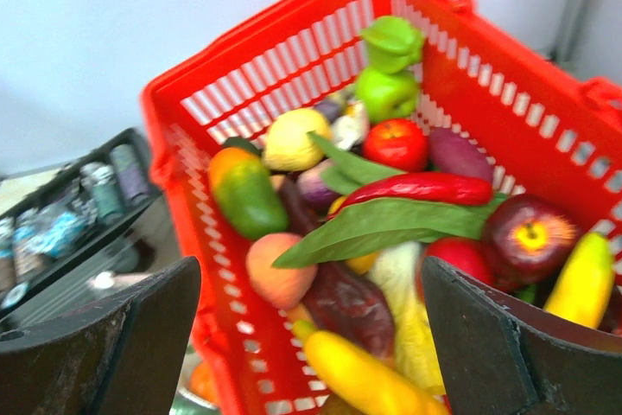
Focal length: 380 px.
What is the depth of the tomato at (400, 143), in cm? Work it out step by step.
True size ≈ 7.0 cm
Opposite edges: (369, 134), (428, 152)
Size in pixels = sqrt((428 - 369)^2 + (152 - 134)^2) = 62 px
Distance = focal length * true size / size in pixels = 380 * 7.0 / 62 = 42.9 cm
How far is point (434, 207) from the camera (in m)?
0.359
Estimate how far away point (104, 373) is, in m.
0.080
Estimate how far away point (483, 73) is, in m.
0.344
